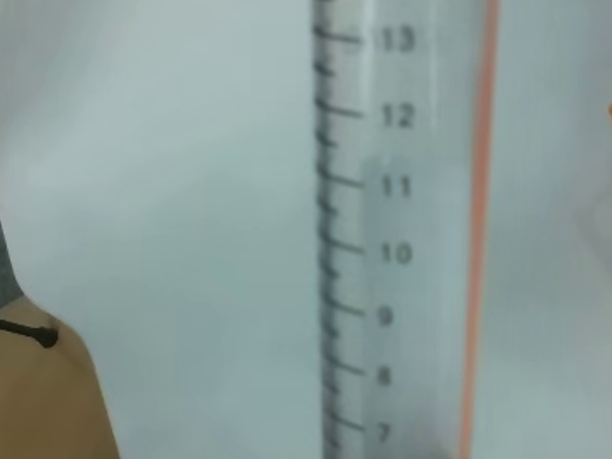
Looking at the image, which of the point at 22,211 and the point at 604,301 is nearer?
the point at 604,301

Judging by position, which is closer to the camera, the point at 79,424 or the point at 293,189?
the point at 293,189

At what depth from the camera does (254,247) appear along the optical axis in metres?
0.41

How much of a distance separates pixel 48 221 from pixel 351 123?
39.2 cm

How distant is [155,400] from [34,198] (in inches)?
4.93

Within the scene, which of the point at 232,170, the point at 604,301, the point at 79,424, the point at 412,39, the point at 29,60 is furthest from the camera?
the point at 79,424

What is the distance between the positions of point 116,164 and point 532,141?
186 millimetres

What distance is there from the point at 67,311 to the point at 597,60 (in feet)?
0.77

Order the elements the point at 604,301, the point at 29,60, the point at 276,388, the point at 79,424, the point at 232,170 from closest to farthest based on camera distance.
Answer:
the point at 604,301, the point at 276,388, the point at 232,170, the point at 29,60, the point at 79,424

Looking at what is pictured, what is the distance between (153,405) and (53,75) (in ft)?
0.60

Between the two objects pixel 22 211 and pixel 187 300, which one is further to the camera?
pixel 22 211

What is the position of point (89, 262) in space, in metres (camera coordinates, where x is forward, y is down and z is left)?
(0.442, 0.014, 0.091)

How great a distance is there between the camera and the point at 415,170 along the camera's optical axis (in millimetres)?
87

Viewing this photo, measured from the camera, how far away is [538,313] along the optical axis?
0.34 metres

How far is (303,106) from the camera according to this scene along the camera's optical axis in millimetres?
425

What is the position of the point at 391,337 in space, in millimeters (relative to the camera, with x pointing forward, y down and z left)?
(92, 10, -8)

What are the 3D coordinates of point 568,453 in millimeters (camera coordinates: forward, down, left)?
(318, 70, -82)

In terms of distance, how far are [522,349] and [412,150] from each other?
264 mm

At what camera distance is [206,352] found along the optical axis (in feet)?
1.30

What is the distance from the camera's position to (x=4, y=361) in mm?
1663

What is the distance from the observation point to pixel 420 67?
0.08 metres

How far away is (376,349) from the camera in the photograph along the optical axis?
0.303ft

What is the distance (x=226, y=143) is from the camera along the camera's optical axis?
0.43 meters
